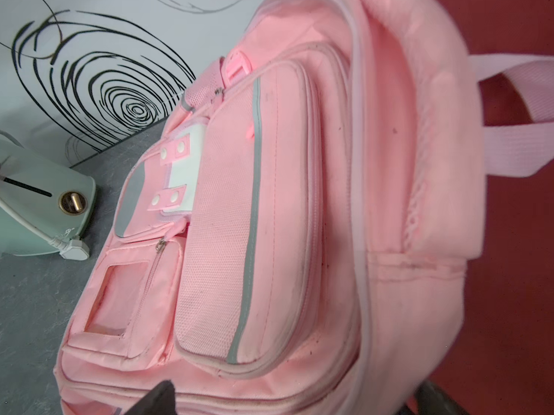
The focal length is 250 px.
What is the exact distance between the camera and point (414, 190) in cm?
8.0

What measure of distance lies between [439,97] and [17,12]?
0.568 m

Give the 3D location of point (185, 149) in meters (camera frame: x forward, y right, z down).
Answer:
(0.283, -0.097, -0.058)

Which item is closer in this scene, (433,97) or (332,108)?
(433,97)

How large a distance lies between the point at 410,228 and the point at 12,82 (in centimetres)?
65.9

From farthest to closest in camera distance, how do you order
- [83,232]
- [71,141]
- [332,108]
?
[71,141]
[83,232]
[332,108]

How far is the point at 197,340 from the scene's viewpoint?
176mm

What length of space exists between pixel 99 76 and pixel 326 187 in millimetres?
508

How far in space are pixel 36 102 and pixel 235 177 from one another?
0.534m

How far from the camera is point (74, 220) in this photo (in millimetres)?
467

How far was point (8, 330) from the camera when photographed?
1.599 ft

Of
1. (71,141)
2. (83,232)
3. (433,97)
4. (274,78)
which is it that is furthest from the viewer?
(71,141)

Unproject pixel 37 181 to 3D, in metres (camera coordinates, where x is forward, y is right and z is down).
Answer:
(0.433, -0.375, -0.037)

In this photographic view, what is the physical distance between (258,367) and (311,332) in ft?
0.119

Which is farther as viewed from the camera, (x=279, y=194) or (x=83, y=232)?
(x=83, y=232)

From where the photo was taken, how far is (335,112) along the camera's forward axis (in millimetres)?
147

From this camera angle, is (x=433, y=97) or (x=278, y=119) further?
(x=278, y=119)

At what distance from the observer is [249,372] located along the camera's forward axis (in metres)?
0.142

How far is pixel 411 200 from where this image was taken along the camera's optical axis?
0.262 ft

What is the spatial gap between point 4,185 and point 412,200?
0.537m

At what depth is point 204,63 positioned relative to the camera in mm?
449

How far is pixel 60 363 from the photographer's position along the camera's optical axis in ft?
0.958

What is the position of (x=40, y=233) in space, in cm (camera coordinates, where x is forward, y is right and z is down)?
(43.5, -37.4, 4.0)
